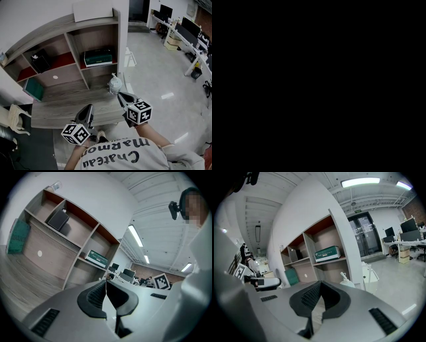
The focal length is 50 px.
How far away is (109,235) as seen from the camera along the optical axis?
0.410 meters

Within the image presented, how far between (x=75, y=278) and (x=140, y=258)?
15.753 feet

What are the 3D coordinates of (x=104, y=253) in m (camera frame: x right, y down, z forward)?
(-0.011, -0.029, 0.524)

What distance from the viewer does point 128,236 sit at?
2.448m

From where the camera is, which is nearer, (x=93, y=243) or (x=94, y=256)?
(x=94, y=256)

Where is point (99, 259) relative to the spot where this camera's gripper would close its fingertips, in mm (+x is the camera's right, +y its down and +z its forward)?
(-57, -28, 241)

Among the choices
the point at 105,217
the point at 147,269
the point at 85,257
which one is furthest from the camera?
the point at 147,269

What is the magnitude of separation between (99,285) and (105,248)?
17.89 inches

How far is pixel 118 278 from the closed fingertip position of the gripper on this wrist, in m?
2.690

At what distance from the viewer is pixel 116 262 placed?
13.369 feet

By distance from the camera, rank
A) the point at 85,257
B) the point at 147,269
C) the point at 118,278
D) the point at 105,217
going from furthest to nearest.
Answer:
the point at 147,269, the point at 118,278, the point at 105,217, the point at 85,257

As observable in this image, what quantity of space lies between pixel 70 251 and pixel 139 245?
8.057 ft

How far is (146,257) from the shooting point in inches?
106.72

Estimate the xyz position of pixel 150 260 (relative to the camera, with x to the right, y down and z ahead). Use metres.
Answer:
(3.648, 0.314, 3.239)

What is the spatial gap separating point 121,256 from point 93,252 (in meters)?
4.203

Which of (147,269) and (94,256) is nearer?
(94,256)

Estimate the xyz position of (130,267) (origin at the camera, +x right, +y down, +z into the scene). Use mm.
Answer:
(2719, 1332, 5223)

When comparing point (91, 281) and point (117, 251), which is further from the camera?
point (91, 281)

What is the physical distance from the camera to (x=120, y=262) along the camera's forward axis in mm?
4326

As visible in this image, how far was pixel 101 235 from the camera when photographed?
0.470 meters

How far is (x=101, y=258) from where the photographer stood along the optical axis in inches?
14.17

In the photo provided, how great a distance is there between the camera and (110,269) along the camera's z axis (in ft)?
10.622

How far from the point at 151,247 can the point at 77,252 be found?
3.333 meters

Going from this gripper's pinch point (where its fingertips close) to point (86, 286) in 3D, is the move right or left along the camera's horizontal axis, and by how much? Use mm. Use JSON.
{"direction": "left", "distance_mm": 42}

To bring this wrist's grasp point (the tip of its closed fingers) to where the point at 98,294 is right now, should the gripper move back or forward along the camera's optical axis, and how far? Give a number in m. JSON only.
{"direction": "back", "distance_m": 0.033}

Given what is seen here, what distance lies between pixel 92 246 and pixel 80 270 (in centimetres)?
25.0

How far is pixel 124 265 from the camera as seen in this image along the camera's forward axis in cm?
462.9
